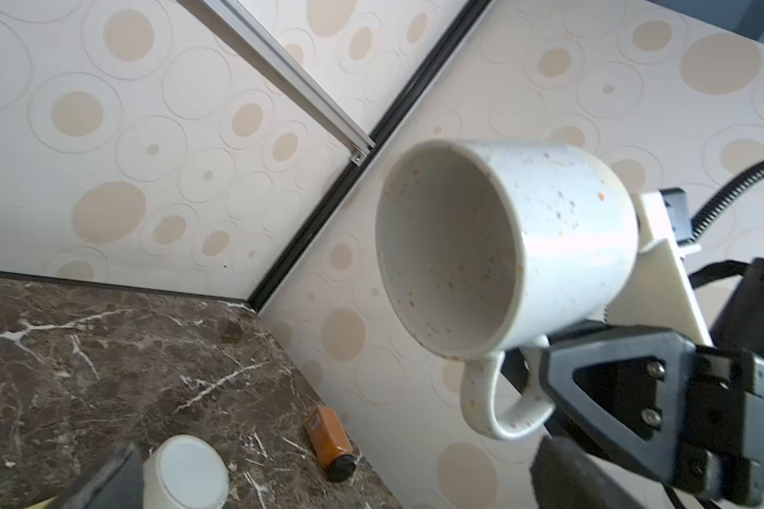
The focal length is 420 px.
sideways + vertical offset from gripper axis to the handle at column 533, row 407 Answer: 90 millimetres to the right; 67 millimetres down
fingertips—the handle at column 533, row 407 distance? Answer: 135 millimetres
